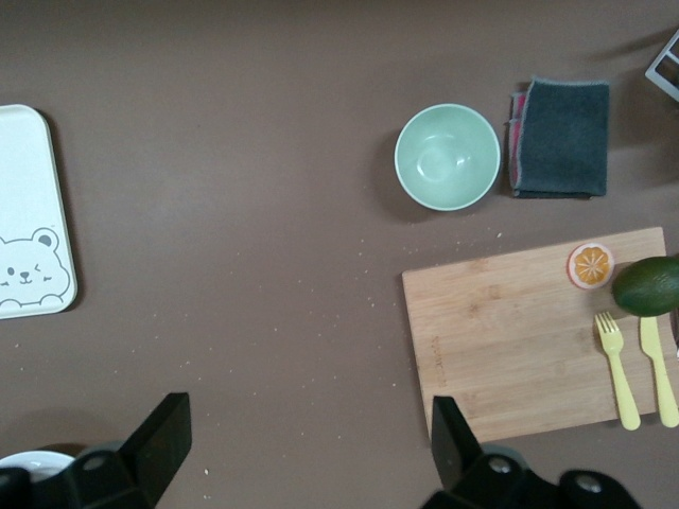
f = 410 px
> Determine whether the wooden cutting board at column 505, row 338 is positioned to the right of the gripper in the frame.
yes
